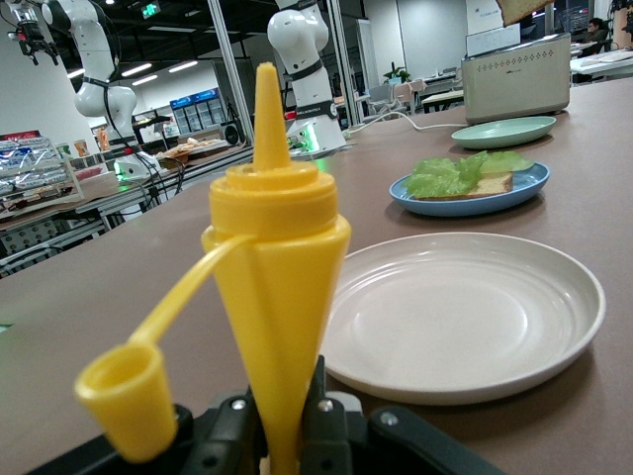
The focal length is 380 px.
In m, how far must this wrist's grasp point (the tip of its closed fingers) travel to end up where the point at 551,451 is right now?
0.119

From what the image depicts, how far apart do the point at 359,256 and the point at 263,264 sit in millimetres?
257

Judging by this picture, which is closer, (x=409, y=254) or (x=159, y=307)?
(x=159, y=307)

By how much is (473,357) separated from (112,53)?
1.802 m

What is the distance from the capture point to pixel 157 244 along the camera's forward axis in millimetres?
608

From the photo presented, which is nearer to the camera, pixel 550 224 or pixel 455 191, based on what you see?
pixel 550 224

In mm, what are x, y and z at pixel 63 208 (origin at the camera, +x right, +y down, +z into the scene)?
(-879, -106, 1307)

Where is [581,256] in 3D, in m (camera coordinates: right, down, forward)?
(0.216, 0.014, 0.312)

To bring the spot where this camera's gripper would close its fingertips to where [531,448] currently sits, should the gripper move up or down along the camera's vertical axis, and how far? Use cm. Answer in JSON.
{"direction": "down", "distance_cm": 3.4}

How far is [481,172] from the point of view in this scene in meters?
0.505

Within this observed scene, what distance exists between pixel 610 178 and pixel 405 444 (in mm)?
510

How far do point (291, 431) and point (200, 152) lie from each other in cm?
206.4

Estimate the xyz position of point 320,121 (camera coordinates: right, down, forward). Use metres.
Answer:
(0.006, -0.345, 1.120)

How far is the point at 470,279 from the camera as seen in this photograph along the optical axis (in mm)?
305

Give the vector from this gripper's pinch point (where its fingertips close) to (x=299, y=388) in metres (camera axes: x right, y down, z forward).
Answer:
(0.005, -0.016, -0.052)

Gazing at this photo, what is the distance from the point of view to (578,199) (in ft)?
1.387

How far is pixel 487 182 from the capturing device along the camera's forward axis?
1.586ft

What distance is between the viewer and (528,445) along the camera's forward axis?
17.2 centimetres

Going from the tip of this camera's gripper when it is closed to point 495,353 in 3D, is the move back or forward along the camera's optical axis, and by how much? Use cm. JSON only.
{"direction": "forward", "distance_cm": 6.1}

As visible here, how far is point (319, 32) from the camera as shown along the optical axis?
3.526 ft

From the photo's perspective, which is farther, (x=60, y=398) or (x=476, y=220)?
(x=476, y=220)

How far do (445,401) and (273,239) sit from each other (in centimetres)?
13.4

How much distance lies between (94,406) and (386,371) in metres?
0.186

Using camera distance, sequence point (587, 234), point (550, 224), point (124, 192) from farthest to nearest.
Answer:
point (124, 192) > point (550, 224) > point (587, 234)

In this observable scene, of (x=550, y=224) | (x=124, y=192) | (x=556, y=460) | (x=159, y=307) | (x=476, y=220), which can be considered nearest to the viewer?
(x=159, y=307)

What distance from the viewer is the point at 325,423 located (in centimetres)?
10.9

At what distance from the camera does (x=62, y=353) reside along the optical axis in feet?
1.139
